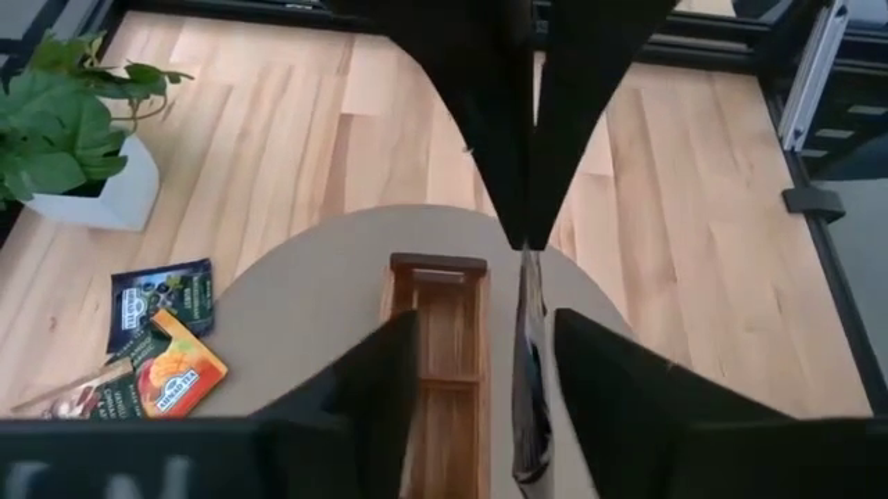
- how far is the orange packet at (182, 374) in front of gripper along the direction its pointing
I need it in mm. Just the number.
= 179
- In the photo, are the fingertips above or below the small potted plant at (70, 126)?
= below
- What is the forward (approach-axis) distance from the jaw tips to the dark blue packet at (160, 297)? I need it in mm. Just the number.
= 220
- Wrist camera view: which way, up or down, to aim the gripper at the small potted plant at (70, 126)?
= up
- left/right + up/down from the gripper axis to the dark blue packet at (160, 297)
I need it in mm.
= left: 237, down: 97
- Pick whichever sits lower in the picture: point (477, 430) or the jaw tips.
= point (477, 430)
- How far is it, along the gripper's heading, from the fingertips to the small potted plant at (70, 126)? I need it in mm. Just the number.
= 188
